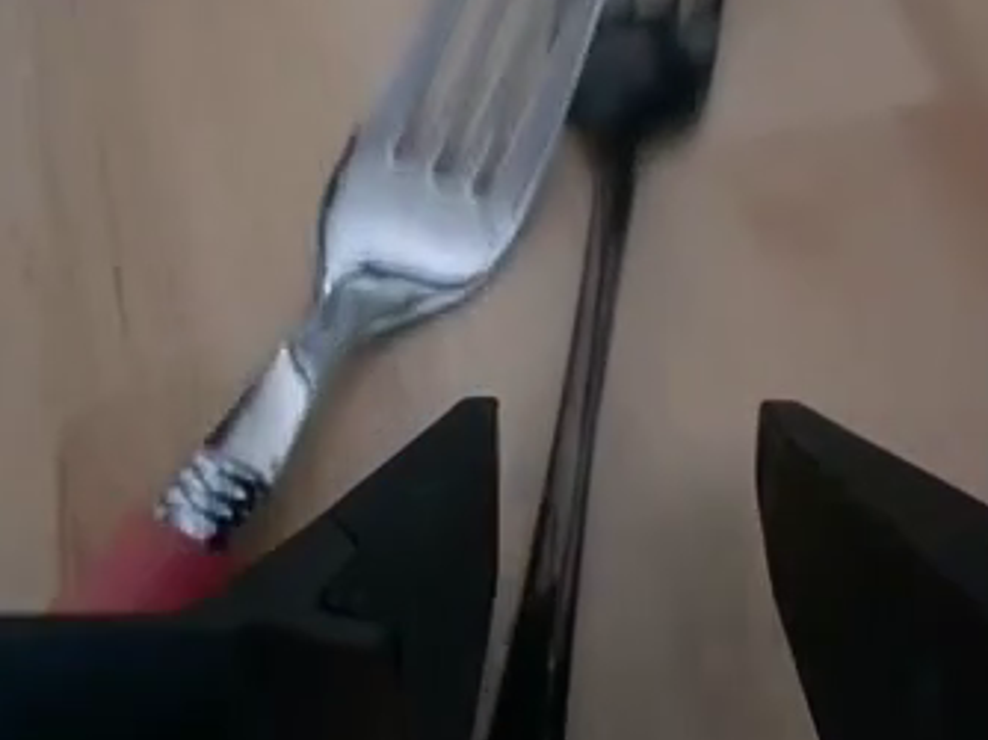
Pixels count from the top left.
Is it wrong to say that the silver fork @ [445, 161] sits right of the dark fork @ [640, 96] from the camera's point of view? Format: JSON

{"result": "yes"}

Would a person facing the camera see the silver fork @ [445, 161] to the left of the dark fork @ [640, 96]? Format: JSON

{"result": "no"}

